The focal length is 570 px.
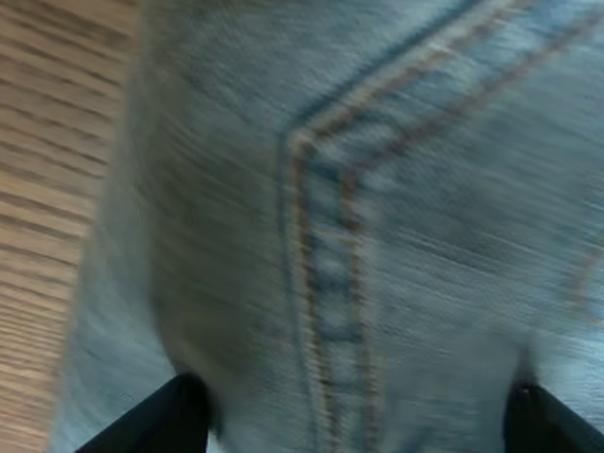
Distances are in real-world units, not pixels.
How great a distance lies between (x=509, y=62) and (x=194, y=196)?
0.209 ft

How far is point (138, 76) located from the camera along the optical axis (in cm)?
10.9

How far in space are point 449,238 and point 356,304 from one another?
0.02m

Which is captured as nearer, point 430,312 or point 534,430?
point 534,430

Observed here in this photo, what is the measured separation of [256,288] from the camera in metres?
0.12

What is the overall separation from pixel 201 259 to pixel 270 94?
1.53 inches

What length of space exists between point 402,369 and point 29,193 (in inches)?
3.55

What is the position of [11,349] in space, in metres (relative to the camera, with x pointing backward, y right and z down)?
(-0.164, -0.078, 0.033)

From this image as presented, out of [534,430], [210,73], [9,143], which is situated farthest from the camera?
[9,143]

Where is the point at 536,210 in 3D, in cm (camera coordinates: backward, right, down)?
(-10.7, 4.6, -0.3)

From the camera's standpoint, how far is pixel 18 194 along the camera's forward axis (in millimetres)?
131

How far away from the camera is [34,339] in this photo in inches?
6.35

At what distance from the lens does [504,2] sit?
0.293ft

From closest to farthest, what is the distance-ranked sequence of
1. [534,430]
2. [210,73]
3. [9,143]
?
[534,430] < [210,73] < [9,143]

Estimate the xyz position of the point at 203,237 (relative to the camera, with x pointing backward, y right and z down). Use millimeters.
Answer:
(-118, -19, 2)

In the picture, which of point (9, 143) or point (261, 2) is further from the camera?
point (9, 143)

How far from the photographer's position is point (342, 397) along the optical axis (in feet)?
0.42

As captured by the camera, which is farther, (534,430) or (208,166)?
(208,166)

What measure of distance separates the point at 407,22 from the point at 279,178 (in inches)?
1.42

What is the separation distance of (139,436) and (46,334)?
97mm

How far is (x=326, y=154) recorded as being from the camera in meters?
0.10

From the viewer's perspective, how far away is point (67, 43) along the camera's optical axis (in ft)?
0.35

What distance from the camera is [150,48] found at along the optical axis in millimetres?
105
